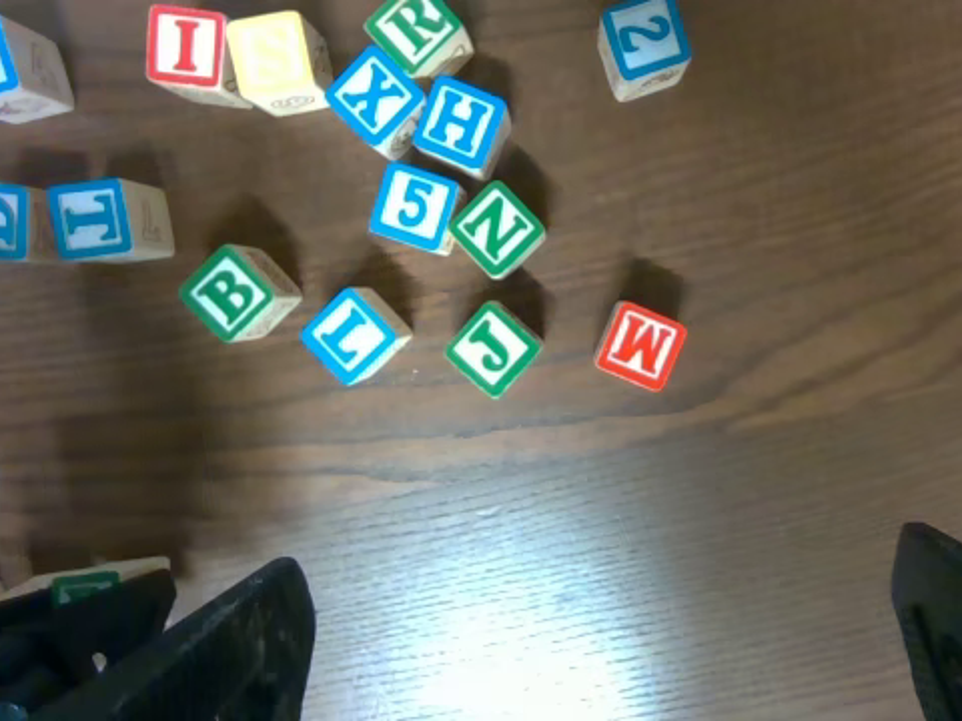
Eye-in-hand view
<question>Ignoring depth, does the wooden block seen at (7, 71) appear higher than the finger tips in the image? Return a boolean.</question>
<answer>true</answer>
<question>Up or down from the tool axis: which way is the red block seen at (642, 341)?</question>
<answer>down</answer>
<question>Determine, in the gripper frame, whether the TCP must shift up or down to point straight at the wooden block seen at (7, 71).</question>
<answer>up</answer>
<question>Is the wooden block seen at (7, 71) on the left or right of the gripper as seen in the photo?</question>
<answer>left</answer>
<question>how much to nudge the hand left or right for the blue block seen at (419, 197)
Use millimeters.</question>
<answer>67 millimeters to the left</answer>
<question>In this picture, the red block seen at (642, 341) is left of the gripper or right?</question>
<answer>right</answer>
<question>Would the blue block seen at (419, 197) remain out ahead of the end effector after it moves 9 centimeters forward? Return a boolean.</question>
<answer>true</answer>
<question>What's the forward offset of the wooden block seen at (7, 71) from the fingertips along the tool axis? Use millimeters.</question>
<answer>207 millimeters</answer>
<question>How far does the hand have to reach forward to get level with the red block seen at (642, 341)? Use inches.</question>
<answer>7.1 inches</answer>
